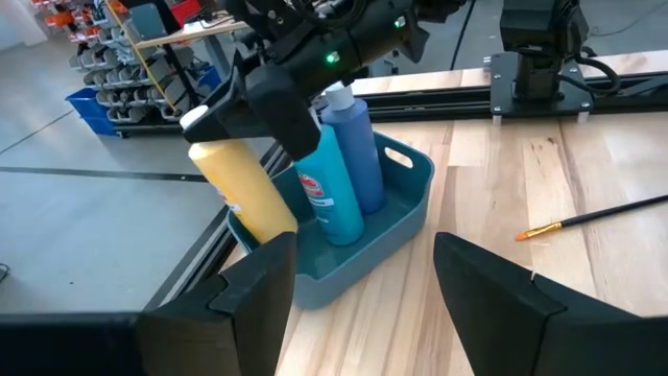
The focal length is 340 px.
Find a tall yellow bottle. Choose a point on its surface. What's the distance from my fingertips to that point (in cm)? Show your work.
Where the fingertips would meet: at (368, 250), depth: about 11.0 cm
Tall yellow bottle: at (245, 188), depth: about 32.2 cm
Ahead = object depth - fingertip depth = 32.2 - 11.0 = 21.2 cm
Right of the fingertips: about -9.7 cm
Down from the fingertips: about -2.1 cm
Total distance = sqrt(ahead^2 + right^2 + down^2) = sqrt(21.2^2 + (-9.7)^2 + (-2.1)^2) = 23.4 cm
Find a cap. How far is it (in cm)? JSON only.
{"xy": [192, 116], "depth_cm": 28.8}
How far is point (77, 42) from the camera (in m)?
2.647
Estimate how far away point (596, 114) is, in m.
0.458
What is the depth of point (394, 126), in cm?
56.1
